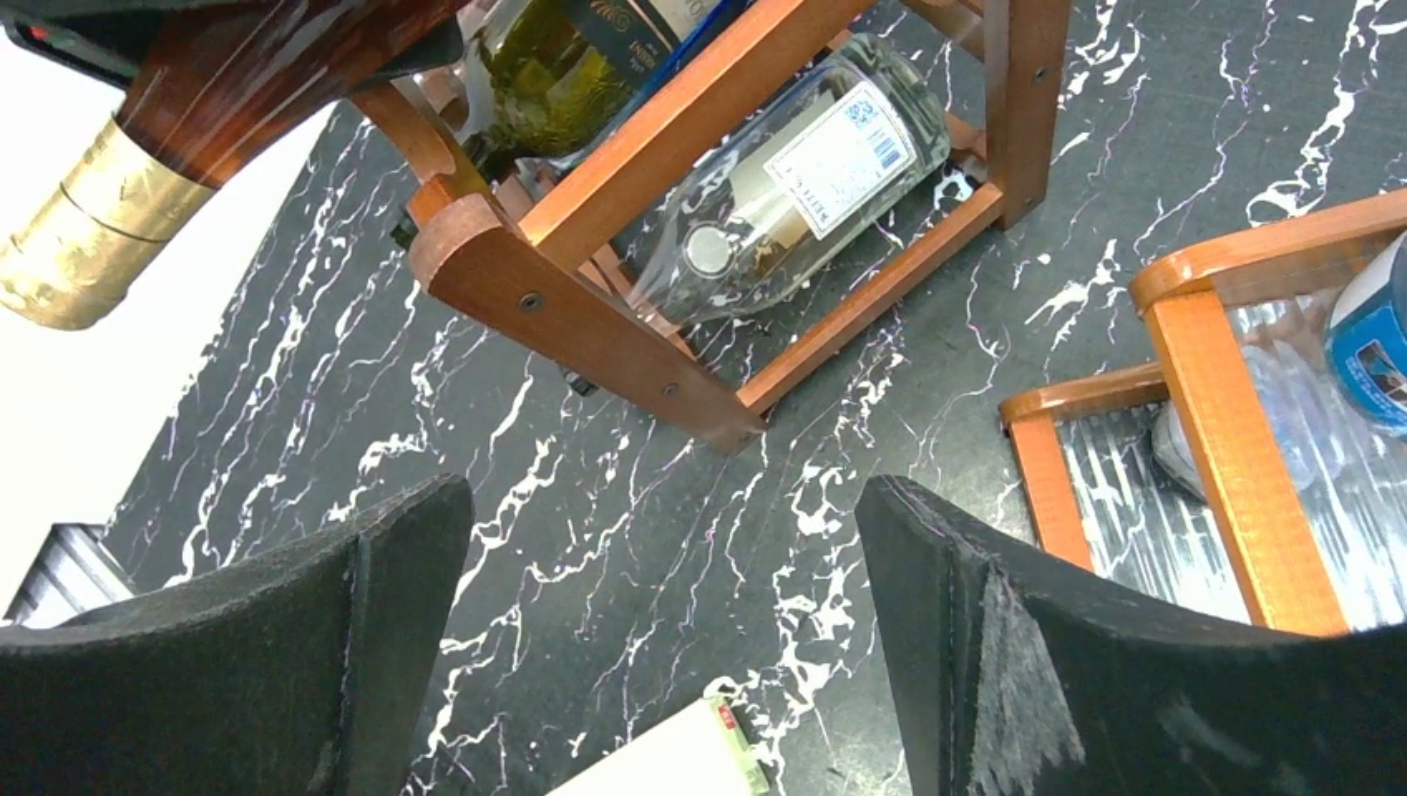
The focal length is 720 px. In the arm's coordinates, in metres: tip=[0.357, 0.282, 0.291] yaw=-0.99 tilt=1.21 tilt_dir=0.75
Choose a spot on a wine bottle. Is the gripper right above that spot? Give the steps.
Wine bottle: pixel (246, 65)
Where the gripper would land: (879, 574)
Error right in the image ≈ -0.110 m
Error up in the image ≈ 0.118 m
Image right, in the arm's axes = (cos(yaw), sin(yaw)) = (cos(-0.99), sin(-0.99)) = (0.549, -0.836)
Image up, in the arm's axes = (-sin(yaw), cos(yaw)) = (0.836, 0.549)
Move = error right × image right + error up × image up = -0.110 × (0.549, -0.836) + 0.118 × (0.836, 0.549) = (0.038, 0.157) m
New position = tip + move = (0.357, 0.282) + (0.038, 0.157) = (0.395, 0.439) m
Length of the move = √(0.038² + 0.157²) = 0.162 m
Lined up (within 0.02 m)? 0.162 ≥ 0.02, so no
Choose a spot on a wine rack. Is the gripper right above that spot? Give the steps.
Wine rack: pixel (515, 261)
Where the gripper would land: (879, 574)
Error right in the image ≈ -0.059 m
Error up in the image ≈ 0.076 m
Image right, in the arm's axes = (cos(yaw), sin(yaw)) = (cos(-0.99), sin(-0.99)) = (0.549, -0.836)
Image up, in the arm's axes = (-sin(yaw), cos(yaw)) = (0.836, 0.549)
Move = error right × image right + error up × image up = -0.059 × (0.549, -0.836) + 0.076 × (0.836, 0.549) = (0.031, 0.091) m
New position = tip + move = (0.357, 0.282) + (0.031, 0.091) = (0.388, 0.373) m
Length of the move = √(0.031² + 0.091²) = 0.096 m
Lined up (within 0.02 m)? 0.096 ≥ 0.02, so no
